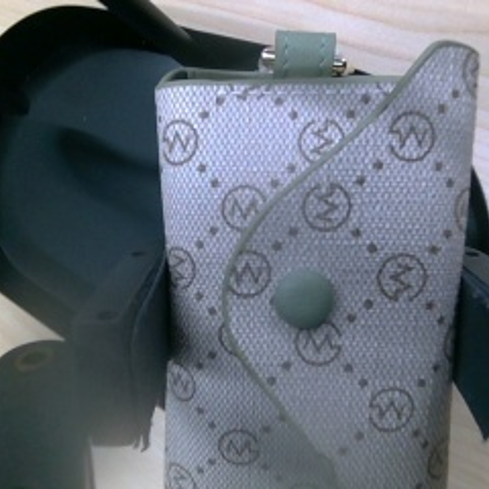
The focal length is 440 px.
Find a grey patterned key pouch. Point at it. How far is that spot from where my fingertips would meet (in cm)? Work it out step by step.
Where the fingertips would meet: pixel (295, 270), depth ≈ 11.2 cm
Grey patterned key pouch: pixel (318, 294), depth ≈ 7.6 cm
Ahead = object depth - fingertip depth = 7.6 - 11.2 = -3.6 cm
Right of the fingertips ≈ 0.1 cm
Down from the fingertips ≈ 0.2 cm
Total distance = √(ahead² + right² + down²) = √((-3.6)² + 0.1² + 0.2²) = 3.6 cm
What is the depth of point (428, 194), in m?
0.073
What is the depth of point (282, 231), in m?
0.076
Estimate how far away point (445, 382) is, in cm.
8.1
